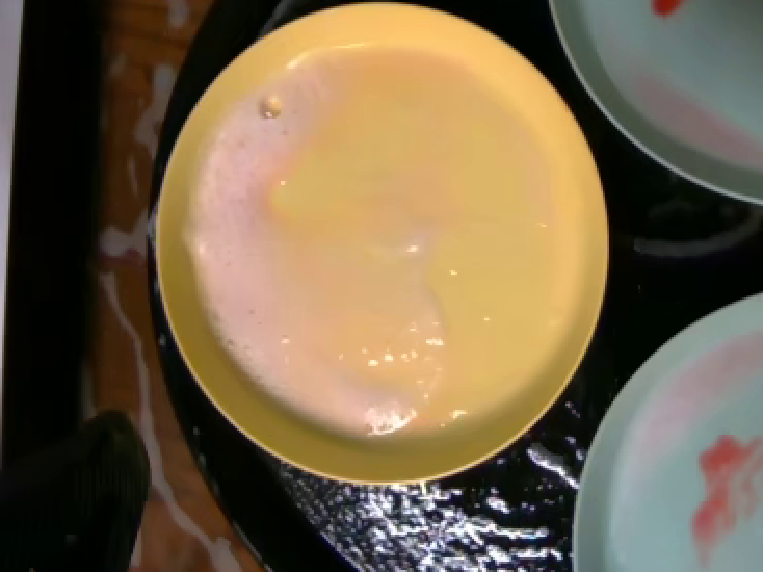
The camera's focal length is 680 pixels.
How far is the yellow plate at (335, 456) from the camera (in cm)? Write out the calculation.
Actual size ≈ 18.3 cm
Opposite edges: (380, 5), (380, 481)
Apparent size = 481 - 5 = 476 px
Distance = focal length · actual size / apparent size = 680 · 18.3 / 476 = 26.1 cm
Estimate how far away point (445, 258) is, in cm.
26.7
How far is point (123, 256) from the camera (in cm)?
31.4
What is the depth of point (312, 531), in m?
0.278
